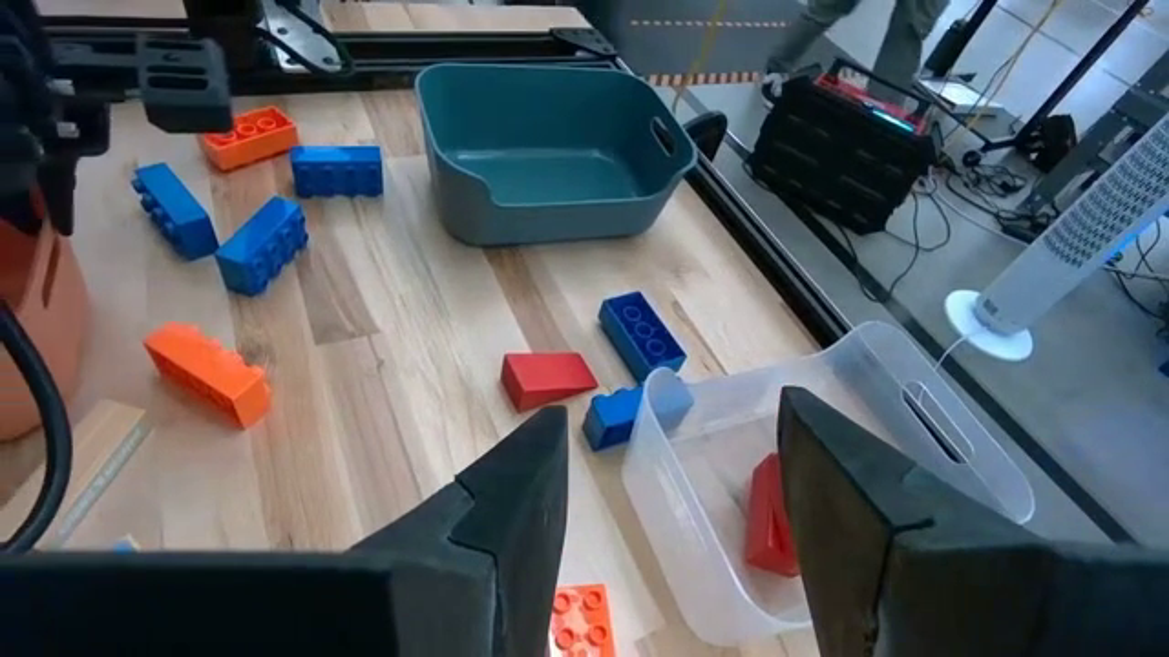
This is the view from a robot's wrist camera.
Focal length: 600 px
Looking at the long blue brick at column 335, row 170, how wide is it (m)? Round it. Leave out the unit. 0.04
Would you say the orange block at column 196, row 364 or the long blue brick at column 335, row 170 is farther from the camera? long blue brick
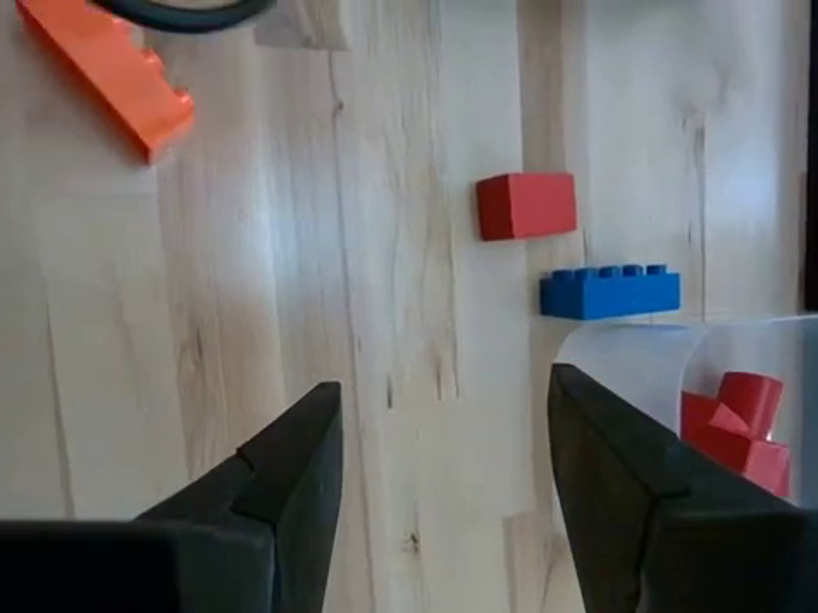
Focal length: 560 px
Looking at the blue brick, how wide is it (m)? Round it. Leave out the unit. 0.03
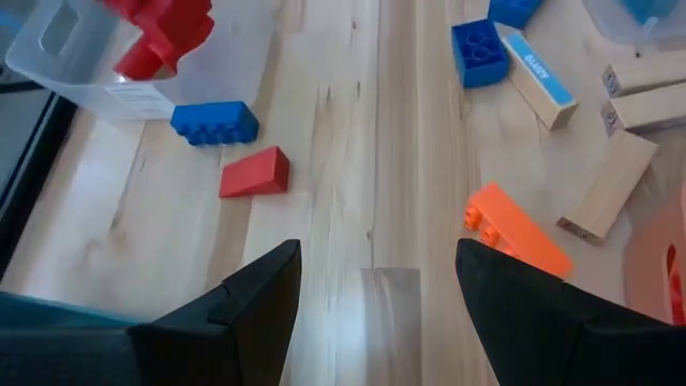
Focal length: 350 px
Looking at the blue block at column 482, row 60, how wide is it (m)? Round it. Leave out the unit. 0.04
